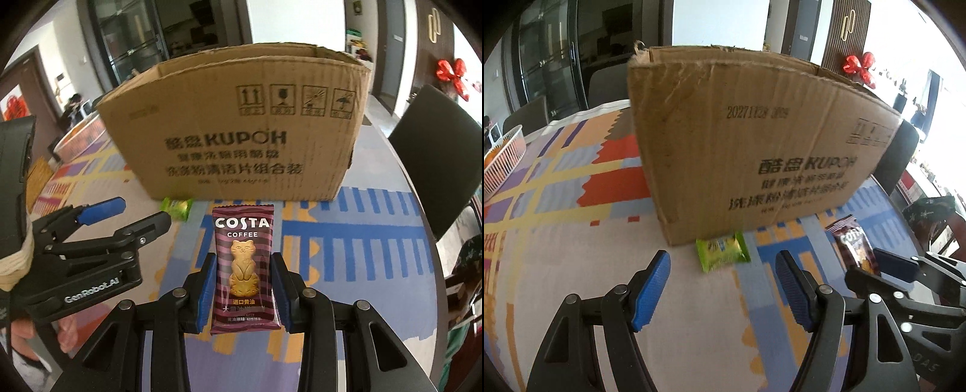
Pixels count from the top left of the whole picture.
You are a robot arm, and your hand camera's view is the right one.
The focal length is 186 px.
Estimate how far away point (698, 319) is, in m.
0.128
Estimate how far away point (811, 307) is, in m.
0.064
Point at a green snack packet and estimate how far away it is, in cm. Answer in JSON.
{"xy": [723, 250], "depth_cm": 15.6}
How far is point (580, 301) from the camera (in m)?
0.061
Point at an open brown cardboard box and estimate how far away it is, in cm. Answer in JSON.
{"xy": [755, 145], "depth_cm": 9.5}
